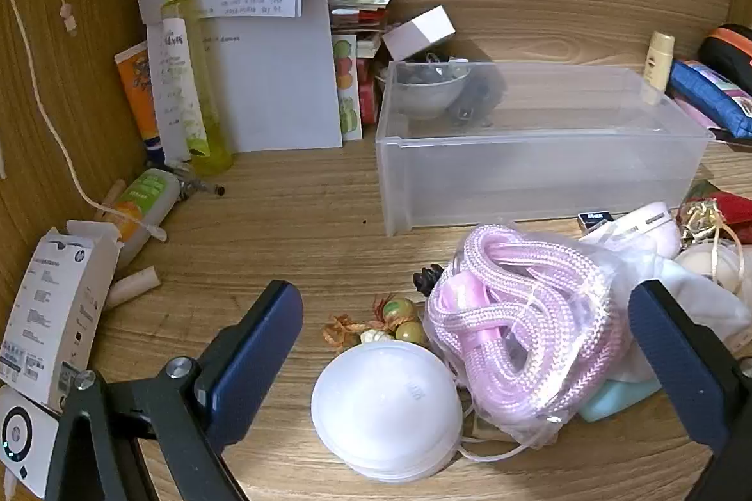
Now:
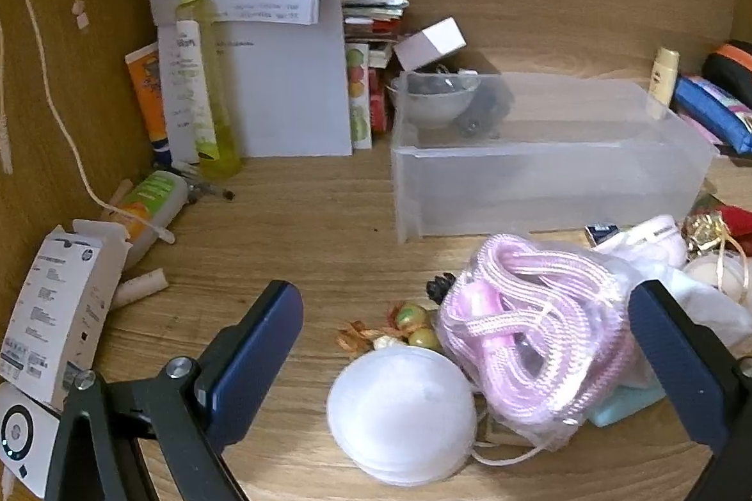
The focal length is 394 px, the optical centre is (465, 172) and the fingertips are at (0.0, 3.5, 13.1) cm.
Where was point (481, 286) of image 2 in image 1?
[467, 279]
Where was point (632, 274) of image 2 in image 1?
[618, 265]
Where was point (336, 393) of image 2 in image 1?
[320, 388]
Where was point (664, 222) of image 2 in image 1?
[657, 210]
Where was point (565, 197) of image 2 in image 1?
[559, 185]
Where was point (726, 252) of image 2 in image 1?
[720, 241]
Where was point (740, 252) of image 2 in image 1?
[735, 240]
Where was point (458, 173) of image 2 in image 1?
[447, 162]
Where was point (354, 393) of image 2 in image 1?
[339, 388]
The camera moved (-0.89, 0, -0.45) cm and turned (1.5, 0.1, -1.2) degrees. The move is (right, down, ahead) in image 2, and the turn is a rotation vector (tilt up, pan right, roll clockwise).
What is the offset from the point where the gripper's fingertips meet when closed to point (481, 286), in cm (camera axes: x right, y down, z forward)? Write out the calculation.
In image 1: (467, 279)
Lens distortion: small
Corrected for the turn = (467, 279) rotated by (-1.5, -0.1, 1.2) degrees = (464, 290)
Shift in x = 464 - 481 = -17 px
Pixels from centre = 464 - 465 = -1 px
Depth = (focal length * move right - pixels from centre * move ahead) / shift = (394 * (-0.89) - (-1) * (-0.45)) / (-17) = (-350.66 - 0.45) / (-17) = -351.11 / (-17) = 20.7 cm
Right of the camera ≈ 0.9 cm
Down from the camera ≈ 6.2 cm
Offset = (right, down, depth) - fingertips = (0.9, 6.2, 20.7) - (0.0, 3.5, 13.1) = (0.9, 2.7, 7.6) cm
Between the fingers? no
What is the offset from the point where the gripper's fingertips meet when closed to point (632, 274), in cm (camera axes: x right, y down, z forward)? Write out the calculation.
In image 1: (618, 265)
Lens distortion: too large to triangulate
Depth ≈ 14.8 cm
Right of the camera ≈ 6.9 cm
Down from the camera ≈ 4.2 cm
Offset = (right, down, depth) - fingertips = (6.9, 4.2, 14.8) - (0.0, 3.5, 13.1) = (6.9, 0.7, 1.7) cm
Between the fingers? no
